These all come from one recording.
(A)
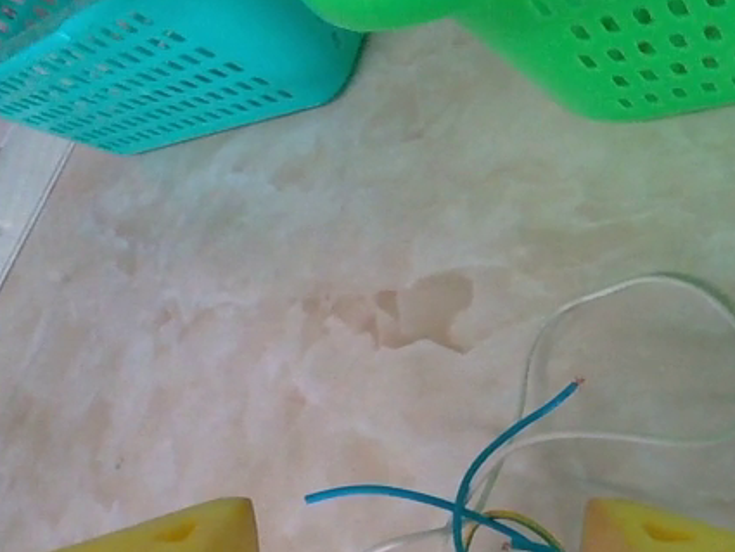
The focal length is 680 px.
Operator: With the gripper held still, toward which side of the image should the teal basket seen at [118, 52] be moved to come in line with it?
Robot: right
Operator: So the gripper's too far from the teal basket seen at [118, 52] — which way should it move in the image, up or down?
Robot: up
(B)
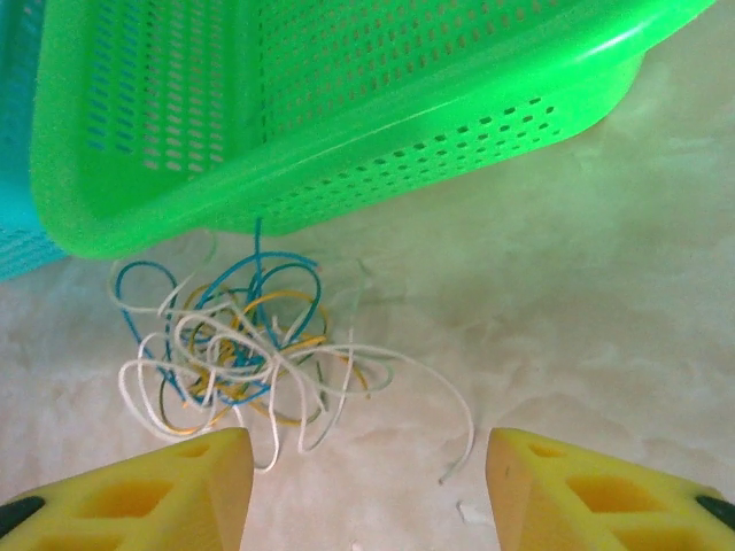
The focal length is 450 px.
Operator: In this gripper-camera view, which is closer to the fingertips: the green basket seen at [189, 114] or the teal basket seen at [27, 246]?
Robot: green basket
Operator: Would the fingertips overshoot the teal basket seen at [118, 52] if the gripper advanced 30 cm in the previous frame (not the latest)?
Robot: yep
